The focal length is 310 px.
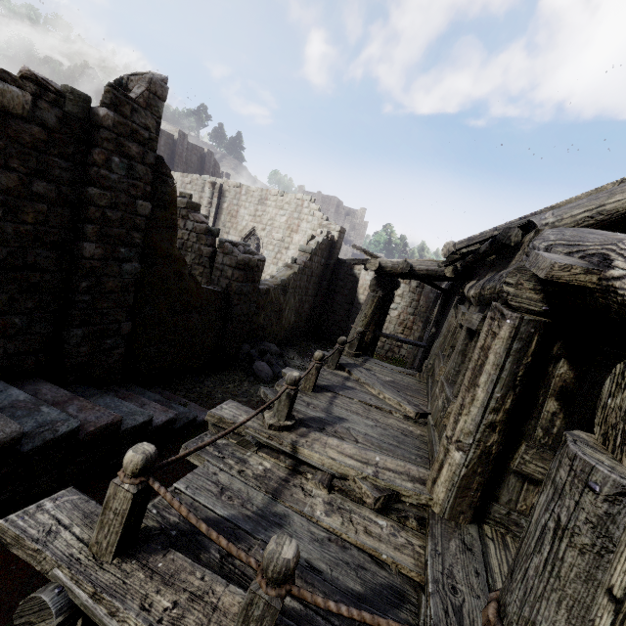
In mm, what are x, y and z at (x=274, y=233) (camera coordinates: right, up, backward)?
(-2685, 5539, -21750)

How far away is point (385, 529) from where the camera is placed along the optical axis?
3.11 m

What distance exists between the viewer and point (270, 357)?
1290cm

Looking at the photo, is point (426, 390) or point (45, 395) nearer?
point (45, 395)

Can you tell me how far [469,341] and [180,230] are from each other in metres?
11.7

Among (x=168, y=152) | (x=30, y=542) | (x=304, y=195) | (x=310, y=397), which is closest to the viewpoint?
(x=30, y=542)

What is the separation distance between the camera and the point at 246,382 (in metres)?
11.3

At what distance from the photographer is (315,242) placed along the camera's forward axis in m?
18.0

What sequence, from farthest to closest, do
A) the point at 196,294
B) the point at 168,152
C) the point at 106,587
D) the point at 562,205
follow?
the point at 168,152 → the point at 196,294 → the point at 562,205 → the point at 106,587

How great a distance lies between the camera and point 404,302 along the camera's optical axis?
21109 millimetres

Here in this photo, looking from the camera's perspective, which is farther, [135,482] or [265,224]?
[265,224]

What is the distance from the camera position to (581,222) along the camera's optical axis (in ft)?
10.6

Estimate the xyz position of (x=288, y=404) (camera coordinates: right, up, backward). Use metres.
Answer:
(-0.33, -1.20, -4.11)

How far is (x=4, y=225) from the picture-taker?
524 cm

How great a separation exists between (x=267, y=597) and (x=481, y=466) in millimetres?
2417

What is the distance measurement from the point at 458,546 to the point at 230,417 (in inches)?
113

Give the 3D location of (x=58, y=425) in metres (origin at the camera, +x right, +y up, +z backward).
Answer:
(-3.82, -1.69, -4.70)

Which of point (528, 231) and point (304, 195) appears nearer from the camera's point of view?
point (528, 231)

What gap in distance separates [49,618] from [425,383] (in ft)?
23.7

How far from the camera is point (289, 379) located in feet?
13.4

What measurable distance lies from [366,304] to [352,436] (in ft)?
14.9

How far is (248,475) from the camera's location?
3412 mm

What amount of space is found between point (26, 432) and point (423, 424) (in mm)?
5983
